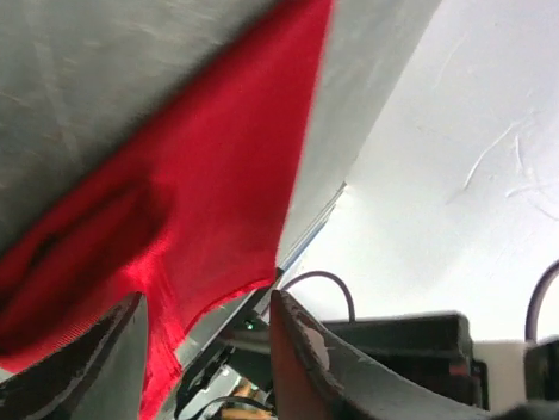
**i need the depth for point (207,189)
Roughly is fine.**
In camera coordinates, point (207,189) has a depth of 20 cm.

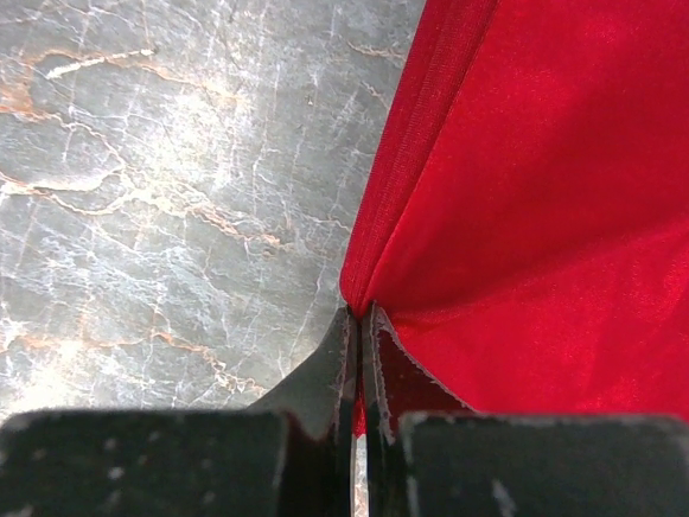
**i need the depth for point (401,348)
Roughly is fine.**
In camera coordinates, point (401,348) has a depth of 11 cm.

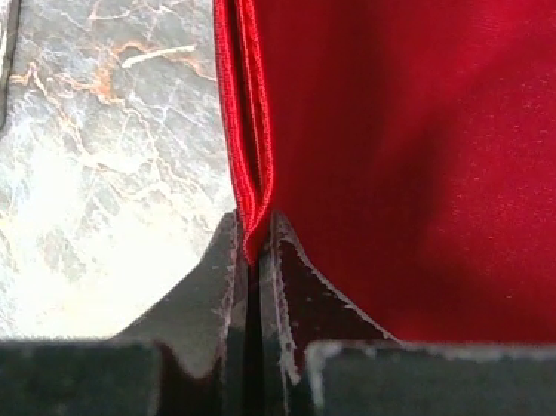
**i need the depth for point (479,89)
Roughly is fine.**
In camera coordinates, point (479,89) has a depth of 12 cm.

